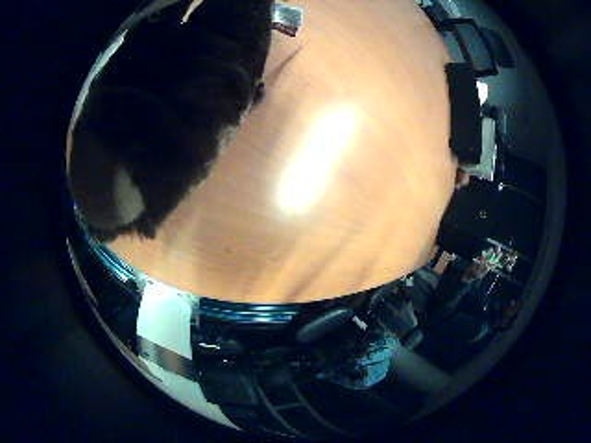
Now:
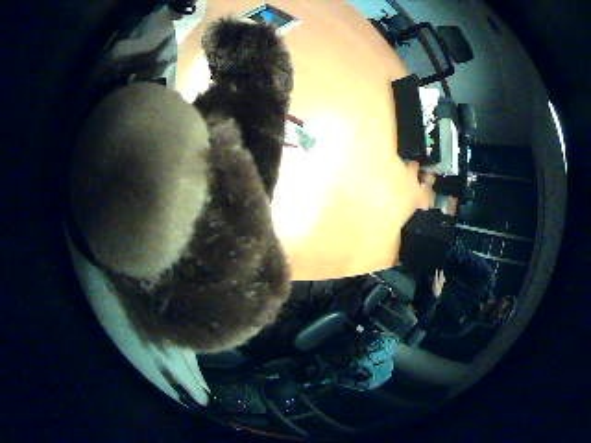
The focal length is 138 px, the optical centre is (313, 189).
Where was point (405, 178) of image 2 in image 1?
[449, 174]
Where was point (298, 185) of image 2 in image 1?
[365, 164]
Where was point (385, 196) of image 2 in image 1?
[435, 193]
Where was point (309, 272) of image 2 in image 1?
[347, 286]
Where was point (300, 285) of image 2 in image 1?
hidden
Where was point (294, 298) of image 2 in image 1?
hidden
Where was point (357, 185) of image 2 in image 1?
[420, 175]
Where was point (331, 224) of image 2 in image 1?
[388, 226]
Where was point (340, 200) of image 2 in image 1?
[404, 193]
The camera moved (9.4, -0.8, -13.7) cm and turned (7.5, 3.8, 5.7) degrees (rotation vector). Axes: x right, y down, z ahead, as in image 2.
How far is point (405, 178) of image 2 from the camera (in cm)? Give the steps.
In image 1: (449, 174)
Lens distortion: too large to triangulate
Estimated depth ≈ 62.9 cm
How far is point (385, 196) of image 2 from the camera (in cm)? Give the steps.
In image 1: (435, 193)
Lens distortion: too large to triangulate
Estimated depth ≈ 53.2 cm
